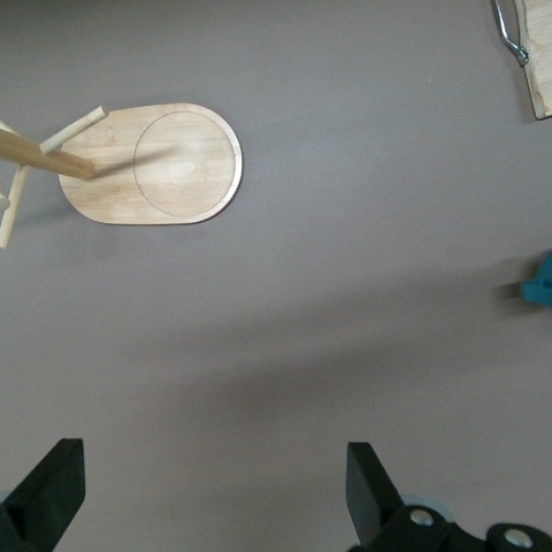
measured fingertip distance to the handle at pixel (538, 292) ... 42.8 centimetres
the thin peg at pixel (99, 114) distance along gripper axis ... 22.9 centimetres
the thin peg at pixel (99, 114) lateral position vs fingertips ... Left by 11.4 centimetres
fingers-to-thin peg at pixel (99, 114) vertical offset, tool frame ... Up by 18.4 centimetres
